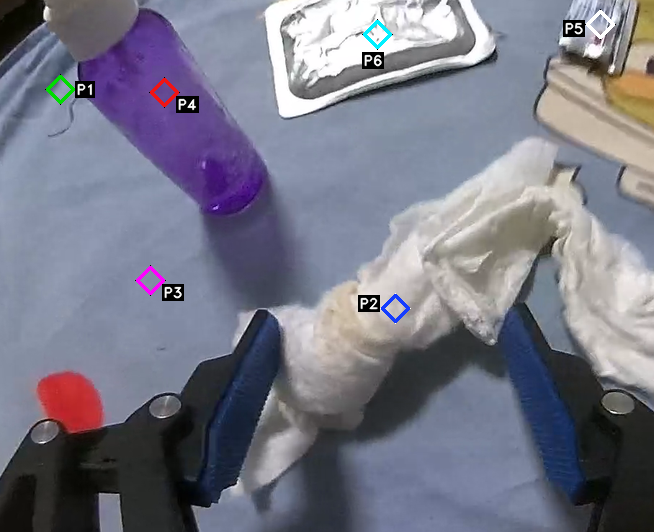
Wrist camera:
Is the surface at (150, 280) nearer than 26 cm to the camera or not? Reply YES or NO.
YES

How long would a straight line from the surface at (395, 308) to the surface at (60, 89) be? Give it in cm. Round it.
around 25 cm

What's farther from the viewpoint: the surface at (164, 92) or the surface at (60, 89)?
the surface at (60, 89)

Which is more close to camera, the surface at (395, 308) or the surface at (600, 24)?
the surface at (395, 308)

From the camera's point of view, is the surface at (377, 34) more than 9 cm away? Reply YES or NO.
YES

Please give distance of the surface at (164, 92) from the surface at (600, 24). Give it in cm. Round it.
around 18 cm

